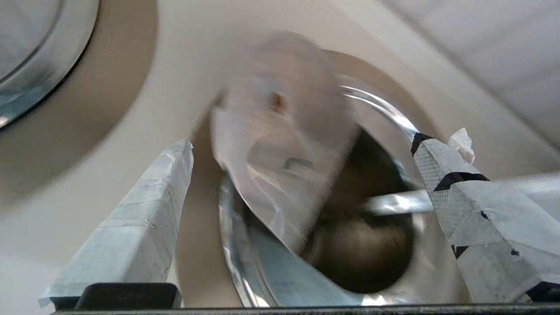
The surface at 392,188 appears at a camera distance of 27.2 centimeters.
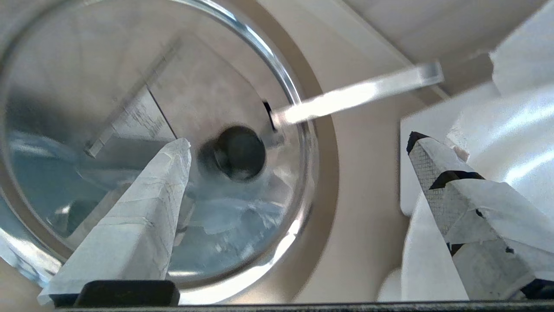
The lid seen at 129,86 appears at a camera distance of 19.1 centimeters.
